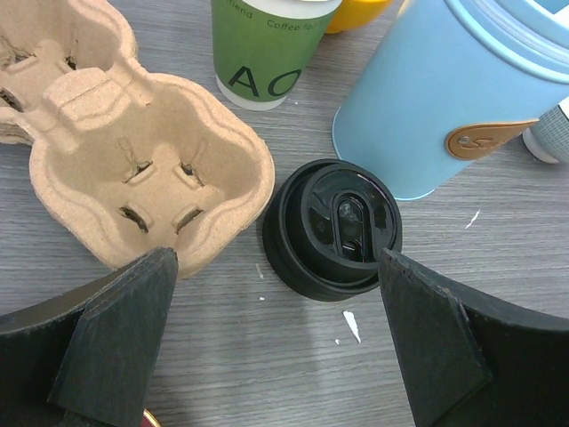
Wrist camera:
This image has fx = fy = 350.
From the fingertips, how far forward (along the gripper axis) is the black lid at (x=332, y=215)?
about 4.9 cm
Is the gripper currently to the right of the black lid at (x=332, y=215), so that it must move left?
no
